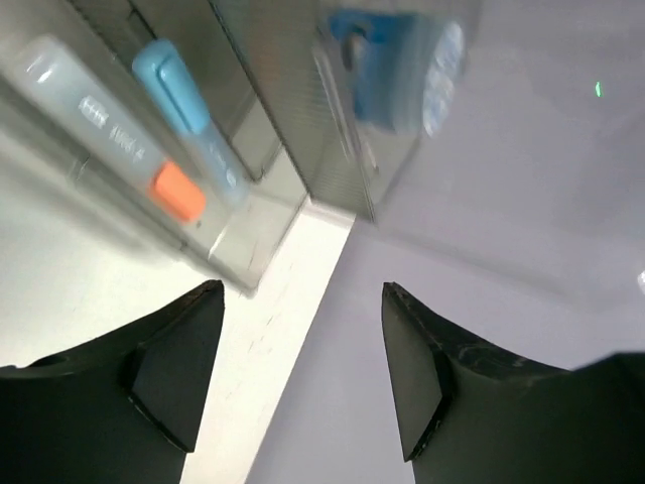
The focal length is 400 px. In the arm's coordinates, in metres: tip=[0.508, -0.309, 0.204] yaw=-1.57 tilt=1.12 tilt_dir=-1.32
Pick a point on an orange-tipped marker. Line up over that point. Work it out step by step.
Orange-tipped marker: at (111, 126)
Where the gripper would land: (12, 184)
Offset right in the image ≈ 0.019 m
Offset up in the image ≈ 0.039 m
Image right, in the arm's axes = (cos(yaw), sin(yaw)) = (cos(-1.57), sin(-1.57)) = (0.001, -1.000)
Image up, in the arm's axes = (-sin(yaw), cos(yaw)) = (1.000, 0.001)
Move = offset right × image right + offset up × image up = 0.019 × (0.001, -1.000) + 0.039 × (1.000, 0.001) = (0.039, -0.019) m
Goal = tip + move = (0.508, -0.309) + (0.039, -0.019) = (0.547, -0.328) m
Length of the move = √(0.039² + (-0.019)²) = 0.043 m
Lined up before moving (within 0.02 m)? 0.043 ≥ 0.02, so no
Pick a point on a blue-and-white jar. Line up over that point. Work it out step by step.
Blue-and-white jar: at (398, 66)
Where the gripper would land: (12, 184)
Offset right in the image ≈ 0.133 m
Offset up in the image ≈ 0.050 m
Image right, in the arm's axes = (cos(yaw), sin(yaw)) = (cos(-1.57), sin(-1.57)) = (0.001, -1.000)
Image up, in the arm's axes = (-sin(yaw), cos(yaw)) = (1.000, 0.001)
Move = offset right × image right + offset up × image up = 0.133 × (0.001, -1.000) + 0.050 × (1.000, 0.001) = (0.050, -0.133) m
Goal = tip + move = (0.508, -0.309) + (0.050, -0.133) = (0.558, -0.442) m
Length of the move = √(0.050² + (-0.133)²) = 0.142 m
Lined up before moving (within 0.02 m)? 0.142 ≥ 0.02, so no
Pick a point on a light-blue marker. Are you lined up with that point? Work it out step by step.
Light-blue marker: at (186, 96)
Where the gripper would land: (12, 184)
Offset right in the image ≈ 0.061 m
Offset up in the image ≈ 0.041 m
Image right, in the arm's axes = (cos(yaw), sin(yaw)) = (cos(-1.57), sin(-1.57)) = (0.001, -1.000)
Image up, in the arm's axes = (-sin(yaw), cos(yaw)) = (1.000, 0.001)
Move = offset right × image right + offset up × image up = 0.061 × (0.001, -1.000) + 0.041 × (1.000, 0.001) = (0.041, -0.061) m
Goal = tip + move = (0.508, -0.309) + (0.041, -0.061) = (0.549, -0.370) m
Length of the move = √(0.041² + (-0.061)²) = 0.073 m
Lined up (within 0.02 m)? 0.073 ≥ 0.02, so no
